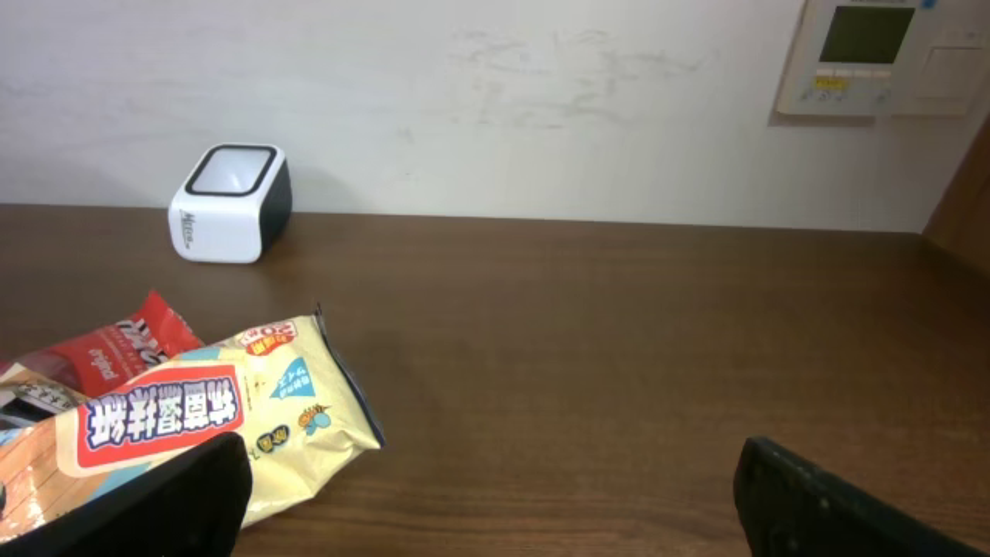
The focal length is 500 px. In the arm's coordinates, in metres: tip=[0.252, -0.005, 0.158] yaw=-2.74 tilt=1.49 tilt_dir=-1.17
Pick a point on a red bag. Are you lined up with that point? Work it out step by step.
Red bag: pixel (95, 362)
Where the gripper would land if lowered vertically: below the picture
Offset right in the picture ≈ -0.247 m
Offset up in the picture ≈ 0.179 m
Picture right, in the arm's axes = (cos(yaw), sin(yaw)) = (cos(-2.74), sin(-2.74)) = (-0.920, -0.391)
Picture up, in the arm's axes = (-sin(yaw), cos(yaw)) = (0.391, -0.920)
Move = offset right · picture right + offset up · picture up = -0.247 · (-0.920, -0.391) + 0.179 · (0.391, -0.920) = (0.297, -0.068) m
Target = tip + move = (0.252, -0.005) + (0.297, -0.068) = (0.549, -0.073) m
Distance to move = √(0.297² + (-0.068)²) = 0.305 m
Lined up (within 0.02 m)? 0.305 ≥ 0.02, so no
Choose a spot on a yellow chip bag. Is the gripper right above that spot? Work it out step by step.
Yellow chip bag: pixel (263, 386)
Where the gripper would land if lowered vertically: below the picture
Offset right in the picture ≈ -0.129 m
Offset up in the picture ≈ 0.156 m
Picture right, in the arm's axes = (cos(yaw), sin(yaw)) = (cos(-2.74), sin(-2.74)) = (-0.920, -0.391)
Picture up, in the arm's axes = (-sin(yaw), cos(yaw)) = (0.391, -0.920)
Move = offset right · picture right + offset up · picture up = -0.129 · (-0.920, -0.391) + 0.156 · (0.391, -0.920) = (0.180, -0.093) m
Target = tip + move = (0.252, -0.005) + (0.180, -0.093) = (0.432, -0.098) m
Distance to move = √(0.180² + (-0.093)²) = 0.203 m
Lined up (within 0.02 m)? 0.203 ≥ 0.02, so no
